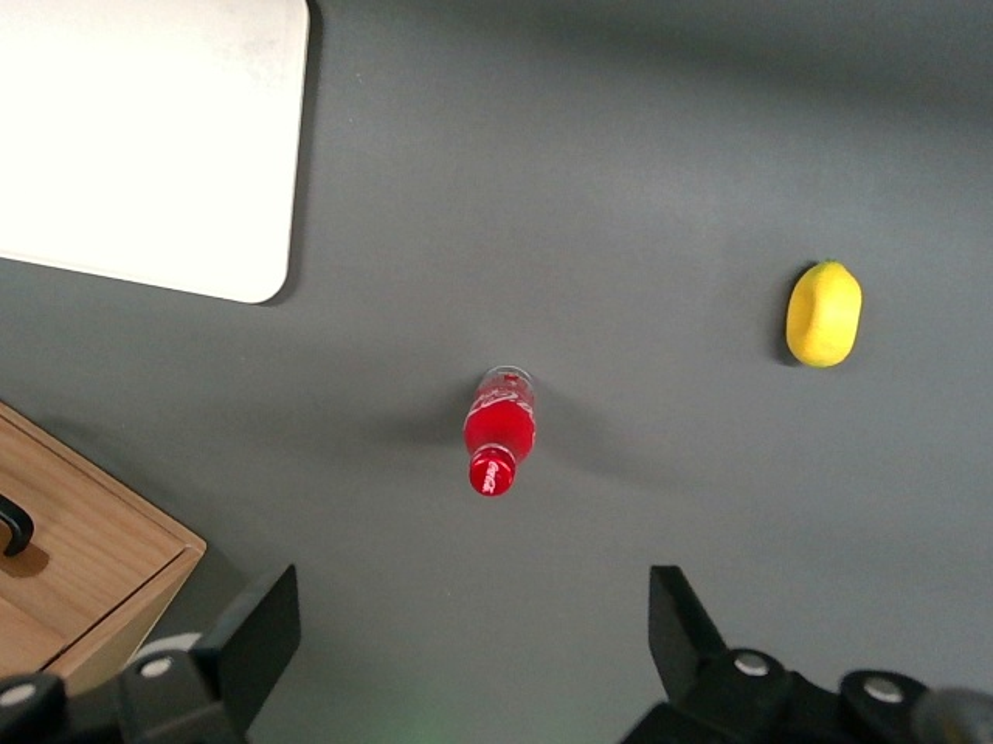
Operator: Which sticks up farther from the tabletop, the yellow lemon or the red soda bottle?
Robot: the red soda bottle
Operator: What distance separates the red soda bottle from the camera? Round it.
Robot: 41cm
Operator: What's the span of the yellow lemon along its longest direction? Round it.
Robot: 9cm
